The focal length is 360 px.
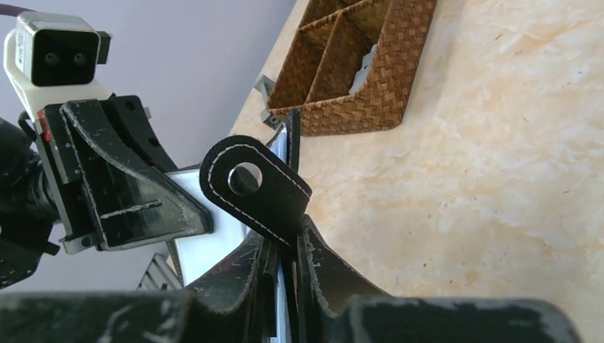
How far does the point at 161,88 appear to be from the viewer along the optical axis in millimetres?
739

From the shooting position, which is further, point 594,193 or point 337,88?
point 337,88

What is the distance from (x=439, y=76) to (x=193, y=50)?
536mm

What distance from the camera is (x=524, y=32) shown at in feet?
1.228

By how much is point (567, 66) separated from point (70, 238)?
0.423 meters

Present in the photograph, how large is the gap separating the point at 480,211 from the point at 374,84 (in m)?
0.173

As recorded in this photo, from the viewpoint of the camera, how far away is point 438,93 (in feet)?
1.386

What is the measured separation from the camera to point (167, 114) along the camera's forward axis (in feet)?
2.478

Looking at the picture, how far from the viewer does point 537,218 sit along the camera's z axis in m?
0.294

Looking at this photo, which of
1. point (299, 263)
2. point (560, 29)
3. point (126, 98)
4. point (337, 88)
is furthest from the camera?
point (337, 88)

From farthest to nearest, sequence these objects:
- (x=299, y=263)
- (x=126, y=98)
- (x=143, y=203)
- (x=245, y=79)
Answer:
1. (x=245, y=79)
2. (x=126, y=98)
3. (x=143, y=203)
4. (x=299, y=263)

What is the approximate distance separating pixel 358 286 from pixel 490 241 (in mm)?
281

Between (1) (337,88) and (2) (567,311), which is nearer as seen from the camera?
(2) (567,311)

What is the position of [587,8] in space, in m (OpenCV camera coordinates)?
(0.266, -0.152, 0.338)

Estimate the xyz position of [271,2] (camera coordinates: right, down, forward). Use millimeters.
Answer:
(-73, -397, 852)

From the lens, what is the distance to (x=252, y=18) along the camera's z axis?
2.731 feet

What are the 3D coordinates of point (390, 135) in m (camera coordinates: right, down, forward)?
(0.108, -0.044, 0.447)

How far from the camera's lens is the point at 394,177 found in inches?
16.43

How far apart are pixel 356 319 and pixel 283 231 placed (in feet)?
0.273

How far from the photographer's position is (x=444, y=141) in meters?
0.389

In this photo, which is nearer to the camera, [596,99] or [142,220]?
[142,220]

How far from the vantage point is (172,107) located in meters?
0.758

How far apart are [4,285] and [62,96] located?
0.624ft
